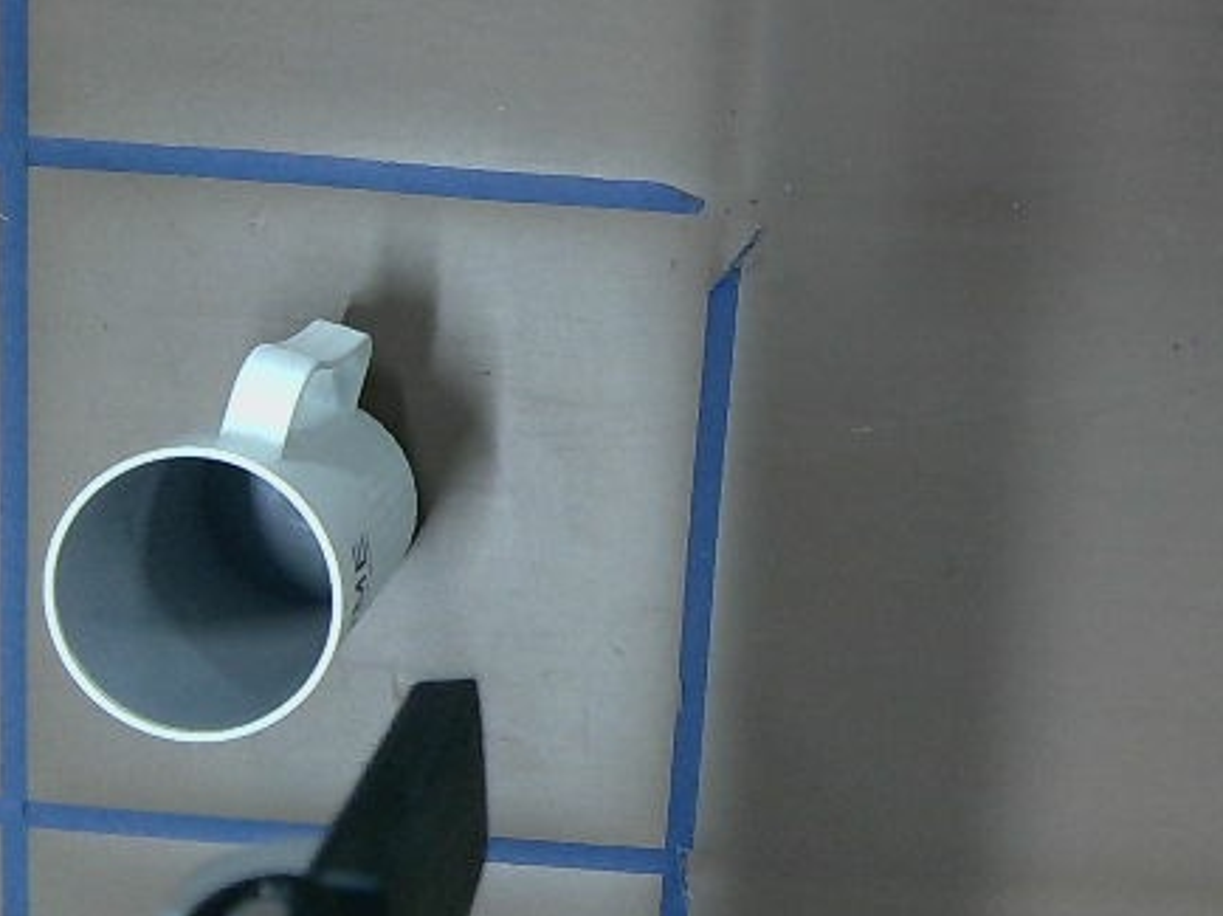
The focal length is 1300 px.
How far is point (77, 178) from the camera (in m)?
0.43
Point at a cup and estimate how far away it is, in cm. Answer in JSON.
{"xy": [215, 565], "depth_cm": 44.4}
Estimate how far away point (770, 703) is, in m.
0.46
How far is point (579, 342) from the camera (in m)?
0.44
